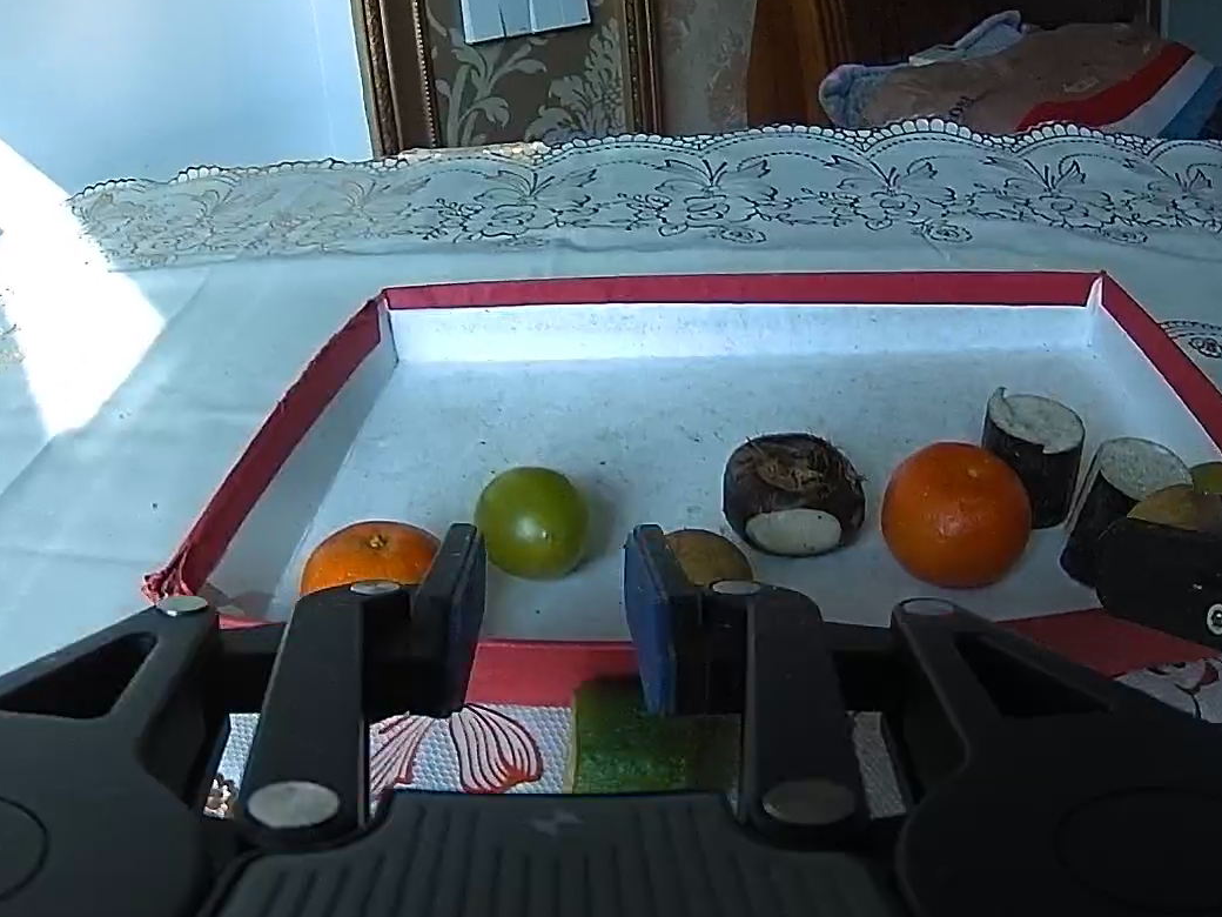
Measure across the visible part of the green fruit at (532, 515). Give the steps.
Real span ≈ 3.2 cm
Endpoints: (532, 467), (532, 580)
Span in the image = 580 - 467 = 113 px
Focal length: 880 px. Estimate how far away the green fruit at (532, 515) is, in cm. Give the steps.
Depth = focal length · real span / span in the image = 880 · 3.2 / 113 = 24.9 cm
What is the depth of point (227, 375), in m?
0.384
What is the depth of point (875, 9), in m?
1.248
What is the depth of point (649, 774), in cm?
16.2
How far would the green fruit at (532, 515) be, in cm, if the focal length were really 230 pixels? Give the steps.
Depth = focal length · real span / span in the image = 230 · 3.2 / 113 = 6.5 cm
